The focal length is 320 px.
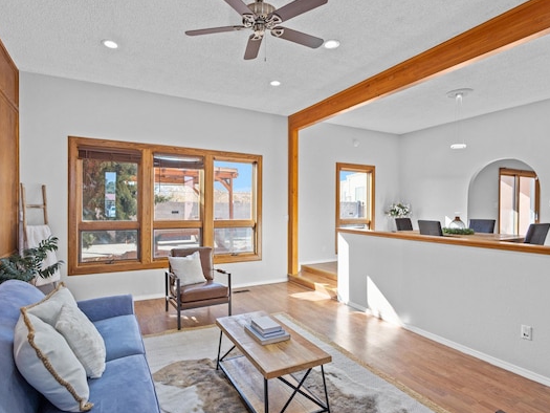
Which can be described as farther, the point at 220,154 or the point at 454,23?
the point at 220,154

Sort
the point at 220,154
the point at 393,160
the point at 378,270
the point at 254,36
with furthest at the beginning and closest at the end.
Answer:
the point at 393,160 > the point at 220,154 > the point at 378,270 > the point at 254,36

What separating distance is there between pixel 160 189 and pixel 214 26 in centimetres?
267

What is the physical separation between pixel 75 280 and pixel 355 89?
15.2 ft

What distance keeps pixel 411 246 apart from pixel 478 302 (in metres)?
0.87

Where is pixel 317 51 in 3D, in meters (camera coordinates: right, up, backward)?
(0.46, 1.67, -3.53)

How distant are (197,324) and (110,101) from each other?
3278 mm

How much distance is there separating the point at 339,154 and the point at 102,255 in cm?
488

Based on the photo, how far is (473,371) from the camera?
9.20 feet

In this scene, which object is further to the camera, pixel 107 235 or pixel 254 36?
pixel 107 235

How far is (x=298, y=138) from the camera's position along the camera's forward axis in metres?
6.08

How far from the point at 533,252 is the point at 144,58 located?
168 inches

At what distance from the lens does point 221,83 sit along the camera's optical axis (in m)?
4.37

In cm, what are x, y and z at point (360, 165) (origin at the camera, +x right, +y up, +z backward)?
(189, 91, -722)

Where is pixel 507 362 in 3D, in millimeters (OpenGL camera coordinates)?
(2027, -1361, -2870)

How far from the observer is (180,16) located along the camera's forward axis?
2841mm

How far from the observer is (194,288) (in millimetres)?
3747

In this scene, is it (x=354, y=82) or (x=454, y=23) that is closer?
(x=454, y=23)

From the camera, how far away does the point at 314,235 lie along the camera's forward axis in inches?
258

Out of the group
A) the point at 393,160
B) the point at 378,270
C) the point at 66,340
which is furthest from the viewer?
the point at 393,160

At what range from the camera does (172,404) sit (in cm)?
222

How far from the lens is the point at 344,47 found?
3.42 m

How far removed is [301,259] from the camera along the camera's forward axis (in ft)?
21.1
